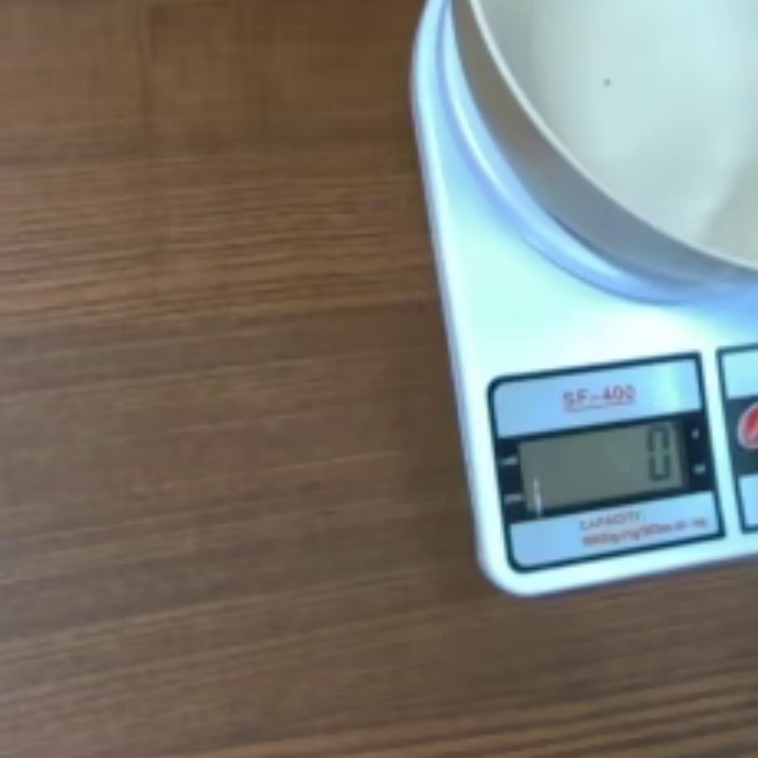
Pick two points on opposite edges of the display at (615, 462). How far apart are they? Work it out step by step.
True size ≈ 4.7 cm
Opposite edges: (526, 478), (679, 452)
Apparent size = √((679 − 526)² + (478 − 452)²) = 155 px
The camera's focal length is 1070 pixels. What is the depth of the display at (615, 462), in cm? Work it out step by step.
Distance from the camera = focal length × true size ÷ apparent size = 1070 × 4.7 ÷ 155 = 32.4 cm
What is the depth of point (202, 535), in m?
0.30
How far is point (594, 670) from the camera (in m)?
0.32
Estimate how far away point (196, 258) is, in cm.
31.9
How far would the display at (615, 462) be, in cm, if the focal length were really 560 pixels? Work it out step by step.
Distance from the camera = focal length × true size ÷ apparent size = 560 × 4.7 ÷ 155 = 17.0 cm
